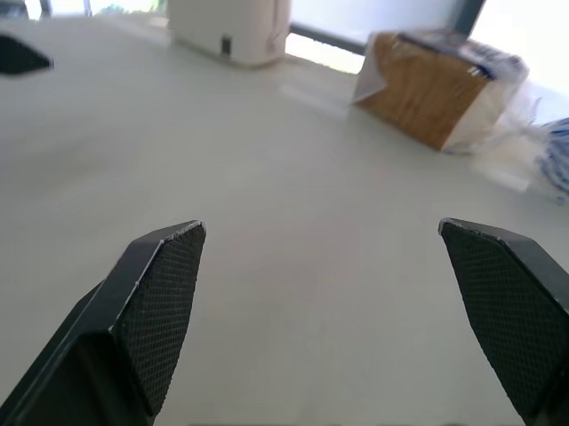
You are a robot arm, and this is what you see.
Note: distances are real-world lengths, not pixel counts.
Straight-line distance, point <514, 74> to point <445, 226>: 436 mm.
The nearer to the camera, of point <445, 226> and point <514, 74>, is point <445, 226>.
Measured from the camera, point <468, 85> sits behind point <453, 252> by 316 mm.
